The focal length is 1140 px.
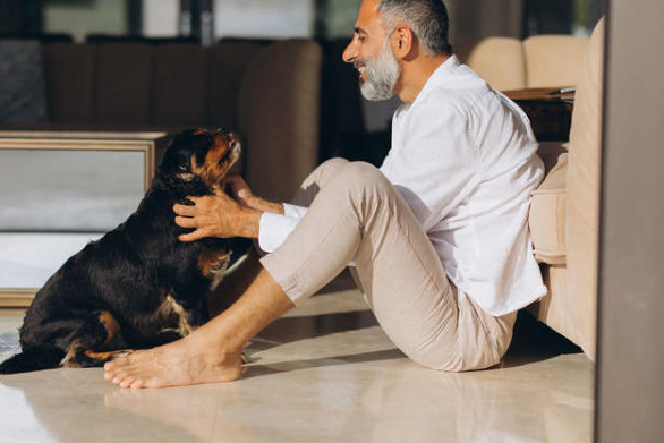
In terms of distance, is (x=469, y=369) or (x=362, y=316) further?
(x=362, y=316)

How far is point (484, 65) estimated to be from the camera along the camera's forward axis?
14.2 ft

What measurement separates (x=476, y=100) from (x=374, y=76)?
1.02ft

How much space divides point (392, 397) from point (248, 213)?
59 cm

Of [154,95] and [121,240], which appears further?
[154,95]

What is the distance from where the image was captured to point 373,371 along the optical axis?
3086mm

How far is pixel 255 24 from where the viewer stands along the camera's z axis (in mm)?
10426

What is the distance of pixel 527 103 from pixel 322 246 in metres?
1.09

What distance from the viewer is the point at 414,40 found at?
9.75ft

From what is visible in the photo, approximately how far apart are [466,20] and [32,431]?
28.1ft

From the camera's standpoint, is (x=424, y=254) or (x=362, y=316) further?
(x=362, y=316)

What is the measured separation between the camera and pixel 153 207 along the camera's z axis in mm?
3018

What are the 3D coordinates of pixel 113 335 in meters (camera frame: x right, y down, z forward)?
(-0.58, 0.31, 3.04)

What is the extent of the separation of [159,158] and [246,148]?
93 centimetres

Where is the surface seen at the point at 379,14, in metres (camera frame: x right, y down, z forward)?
(0.12, -0.54, 2.98)

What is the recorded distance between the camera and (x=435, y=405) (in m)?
2.71

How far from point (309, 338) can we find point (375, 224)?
2.95ft

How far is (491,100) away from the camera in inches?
113

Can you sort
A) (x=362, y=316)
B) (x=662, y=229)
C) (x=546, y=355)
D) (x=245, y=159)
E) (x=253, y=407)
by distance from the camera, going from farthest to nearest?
1. (x=245, y=159)
2. (x=362, y=316)
3. (x=546, y=355)
4. (x=253, y=407)
5. (x=662, y=229)

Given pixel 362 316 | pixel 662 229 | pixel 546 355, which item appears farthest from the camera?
pixel 362 316

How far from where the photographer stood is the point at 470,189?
291cm

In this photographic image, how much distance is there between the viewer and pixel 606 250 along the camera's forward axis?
193 centimetres

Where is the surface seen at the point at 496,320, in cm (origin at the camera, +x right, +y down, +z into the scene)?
(43, 26, 298)
